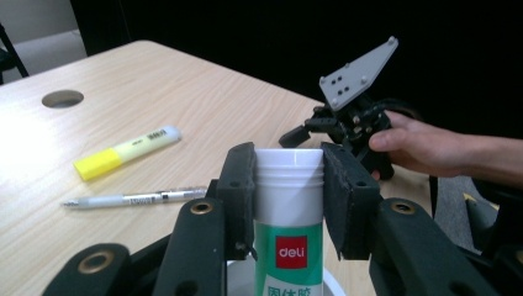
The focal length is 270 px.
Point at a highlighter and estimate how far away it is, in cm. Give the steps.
Pixel: (93, 165)
Opposite edges: (78, 172), (180, 132)
Span in pixels = sqrt((180 - 78)**2 + (172 - 132)**2) = 110 px
Real span ~ 11.9 cm
Depth = focal length * real span / span in pixels = 270 * 11.9 / 110 = 29.2 cm
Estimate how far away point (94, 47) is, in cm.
119.8
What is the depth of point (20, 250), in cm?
22.0
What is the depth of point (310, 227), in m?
0.089
